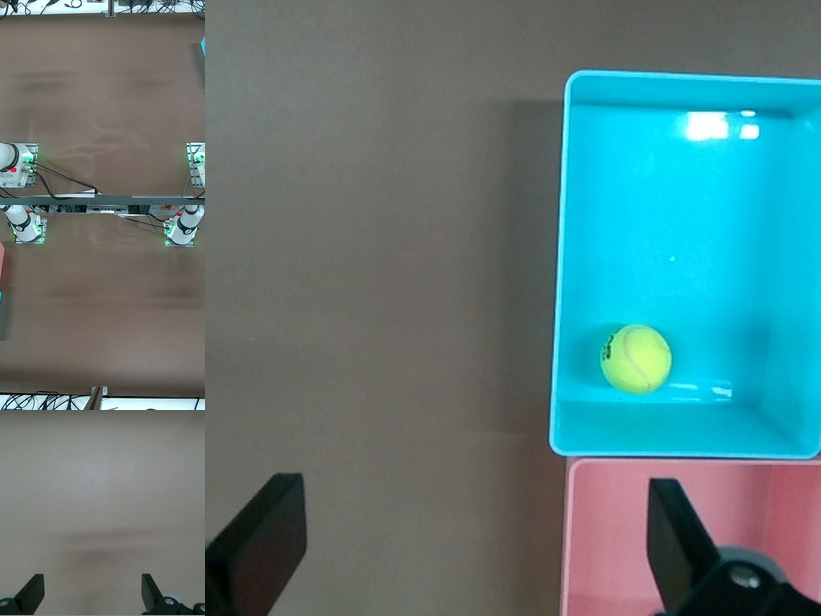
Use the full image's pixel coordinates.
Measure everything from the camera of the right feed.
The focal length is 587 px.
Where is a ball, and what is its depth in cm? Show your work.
Pixel: (638, 357)
Edge pixels: (601, 360), (670, 360)
Size in pixels = 670 - 601 = 69 px
Physical size ~ 6.3 cm
Distance from the camera = focal length * physical size / size in pixels = 587 * 6.3 / 69 = 53.6 cm
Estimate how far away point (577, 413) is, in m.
0.569
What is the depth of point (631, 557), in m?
0.624
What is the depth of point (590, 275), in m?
0.573
